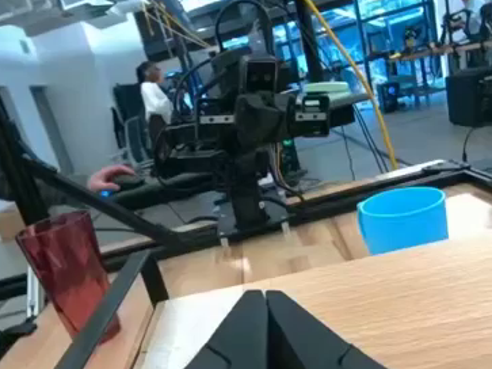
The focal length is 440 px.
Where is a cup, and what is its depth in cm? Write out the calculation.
Pixel: (411, 215)
Edges: (359, 227), (445, 208)
Size in the image = √((445 − 359)² + (227 − 208)²) = 88 px
Real size ≈ 8.7 cm
Distance = focal length × real size / size in the image = 440 × 8.7 / 88 = 43.5 cm
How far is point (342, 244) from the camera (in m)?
0.639
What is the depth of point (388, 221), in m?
0.447
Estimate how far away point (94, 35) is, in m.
4.453
